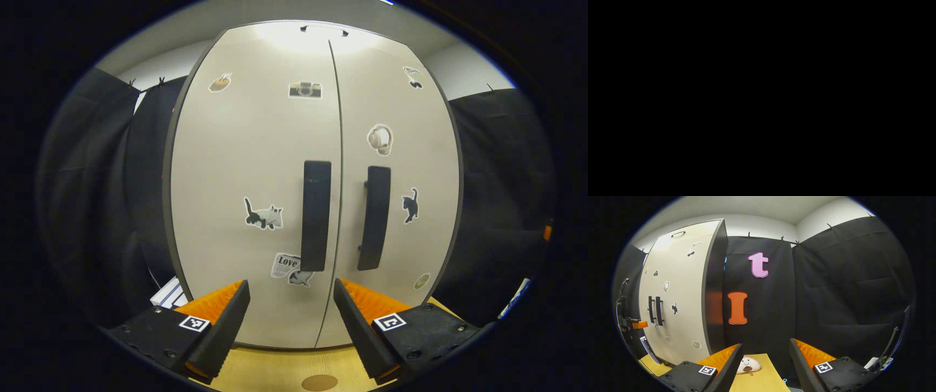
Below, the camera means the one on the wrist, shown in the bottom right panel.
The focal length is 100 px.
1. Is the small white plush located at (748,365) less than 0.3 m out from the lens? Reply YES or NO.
NO
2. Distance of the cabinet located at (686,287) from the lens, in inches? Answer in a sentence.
Relative to the camera, the cabinet located at (686,287) sits at a depth of 14.1 in.
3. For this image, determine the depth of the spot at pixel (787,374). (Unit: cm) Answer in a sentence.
From the lens, the spot at pixel (787,374) is about 79.7 cm away.
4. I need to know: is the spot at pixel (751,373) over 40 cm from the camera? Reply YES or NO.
YES
